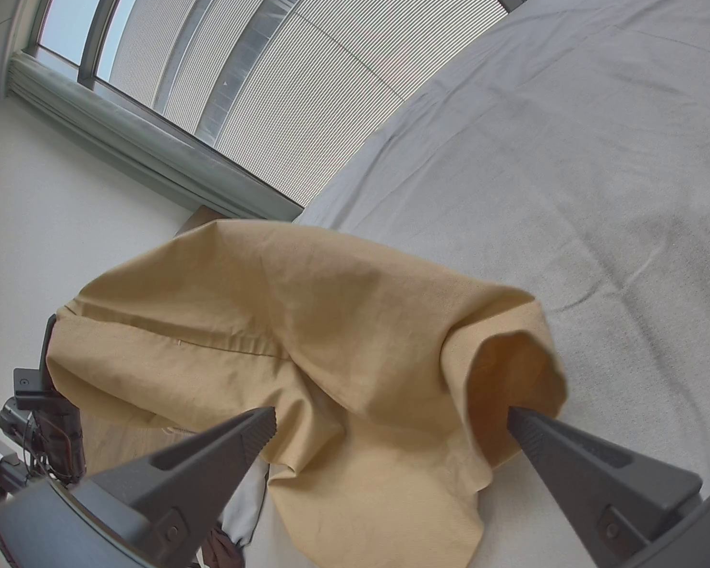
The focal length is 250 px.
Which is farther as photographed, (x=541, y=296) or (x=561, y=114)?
(x=561, y=114)

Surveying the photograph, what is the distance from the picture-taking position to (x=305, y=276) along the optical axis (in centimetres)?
13.1

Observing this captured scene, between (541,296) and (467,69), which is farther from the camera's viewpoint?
(467,69)

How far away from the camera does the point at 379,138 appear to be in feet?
2.31

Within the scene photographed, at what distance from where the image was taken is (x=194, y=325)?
0.605 ft

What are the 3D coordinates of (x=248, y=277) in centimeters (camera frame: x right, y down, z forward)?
(-7.2, -0.4, 16.3)

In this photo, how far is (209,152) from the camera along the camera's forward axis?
1.08 metres

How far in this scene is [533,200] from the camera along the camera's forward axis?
156mm

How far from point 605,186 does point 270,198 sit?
129.5 cm

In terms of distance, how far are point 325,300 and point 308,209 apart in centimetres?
107.0

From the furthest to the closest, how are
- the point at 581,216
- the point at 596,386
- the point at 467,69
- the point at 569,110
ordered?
the point at 467,69 > the point at 569,110 > the point at 581,216 > the point at 596,386

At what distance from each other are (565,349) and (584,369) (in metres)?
0.01

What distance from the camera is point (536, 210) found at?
0.15 m

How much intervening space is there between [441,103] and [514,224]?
437 mm

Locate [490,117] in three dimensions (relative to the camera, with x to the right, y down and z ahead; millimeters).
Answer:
(170, -219, 256)

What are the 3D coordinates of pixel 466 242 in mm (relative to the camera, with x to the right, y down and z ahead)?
(96, -36, 199)

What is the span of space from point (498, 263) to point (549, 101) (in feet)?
0.68

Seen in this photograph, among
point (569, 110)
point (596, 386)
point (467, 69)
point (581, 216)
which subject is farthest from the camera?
point (467, 69)

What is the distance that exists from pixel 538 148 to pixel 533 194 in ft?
0.20

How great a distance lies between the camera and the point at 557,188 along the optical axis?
13.9 centimetres

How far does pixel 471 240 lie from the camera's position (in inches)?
7.68

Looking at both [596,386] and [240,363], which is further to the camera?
[240,363]

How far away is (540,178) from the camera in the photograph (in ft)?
0.51
